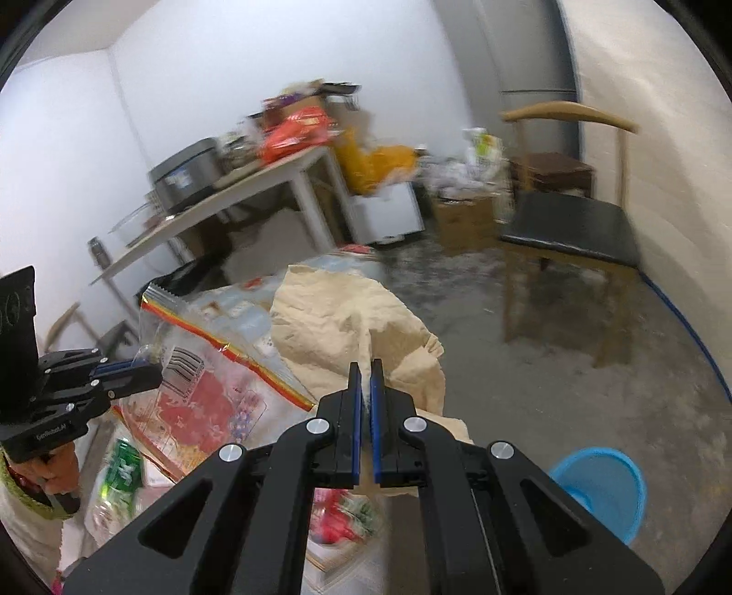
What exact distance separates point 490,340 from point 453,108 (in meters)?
1.62

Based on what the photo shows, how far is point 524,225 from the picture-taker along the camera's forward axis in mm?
646

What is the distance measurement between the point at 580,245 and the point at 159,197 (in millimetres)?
1271

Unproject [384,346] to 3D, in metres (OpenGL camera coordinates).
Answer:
(0.010, -0.021, -0.131)

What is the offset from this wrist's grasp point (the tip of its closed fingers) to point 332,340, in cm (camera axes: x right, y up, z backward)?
(-1.6, 1.8, -0.7)

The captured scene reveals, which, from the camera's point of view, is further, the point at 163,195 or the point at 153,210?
the point at 153,210

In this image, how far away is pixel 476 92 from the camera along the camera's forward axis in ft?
4.17

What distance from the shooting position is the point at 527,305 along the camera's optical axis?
3.144 ft

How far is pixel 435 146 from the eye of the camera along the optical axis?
173.5 cm

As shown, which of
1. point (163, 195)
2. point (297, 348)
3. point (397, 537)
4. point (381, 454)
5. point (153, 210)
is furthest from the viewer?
point (153, 210)

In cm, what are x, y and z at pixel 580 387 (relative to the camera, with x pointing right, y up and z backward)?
(66.0, -25.9, -63.4)

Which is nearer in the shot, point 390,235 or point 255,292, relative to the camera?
point 255,292

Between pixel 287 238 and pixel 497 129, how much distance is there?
1327 mm

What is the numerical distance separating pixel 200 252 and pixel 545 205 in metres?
1.86

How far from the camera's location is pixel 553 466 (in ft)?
1.68

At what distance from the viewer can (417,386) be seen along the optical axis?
0.433ft

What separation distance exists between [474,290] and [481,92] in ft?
3.95

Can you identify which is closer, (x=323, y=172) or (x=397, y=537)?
(x=397, y=537)

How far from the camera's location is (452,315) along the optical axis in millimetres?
1066

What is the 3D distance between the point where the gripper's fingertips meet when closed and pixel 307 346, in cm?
3.3

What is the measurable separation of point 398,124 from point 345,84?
1.673 ft

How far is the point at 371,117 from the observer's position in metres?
1.63

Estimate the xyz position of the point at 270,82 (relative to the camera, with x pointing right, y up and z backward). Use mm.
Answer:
(-638, 1524, -1434)

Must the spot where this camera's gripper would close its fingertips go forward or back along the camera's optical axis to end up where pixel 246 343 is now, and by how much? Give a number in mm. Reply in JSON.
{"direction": "forward", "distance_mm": 382}

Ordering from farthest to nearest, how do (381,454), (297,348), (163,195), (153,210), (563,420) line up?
1. (153,210)
2. (163,195)
3. (563,420)
4. (297,348)
5. (381,454)

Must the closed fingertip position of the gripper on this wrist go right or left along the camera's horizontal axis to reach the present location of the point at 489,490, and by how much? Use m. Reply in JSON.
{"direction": "right", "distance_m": 0.033}

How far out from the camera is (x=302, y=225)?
137.3 cm
